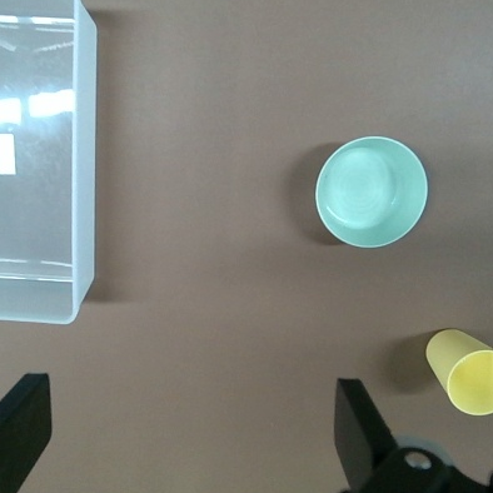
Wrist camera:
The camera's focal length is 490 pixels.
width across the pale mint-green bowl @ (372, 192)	12.3 cm
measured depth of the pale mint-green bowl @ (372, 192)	56.3 cm
